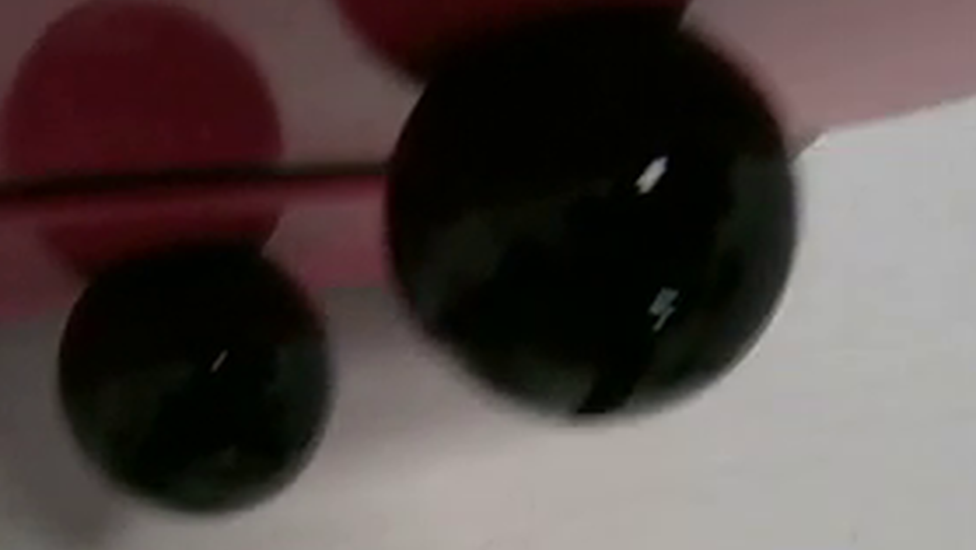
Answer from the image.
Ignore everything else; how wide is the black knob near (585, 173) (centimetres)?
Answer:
3.1cm
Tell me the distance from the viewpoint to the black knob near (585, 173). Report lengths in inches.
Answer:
3.8in
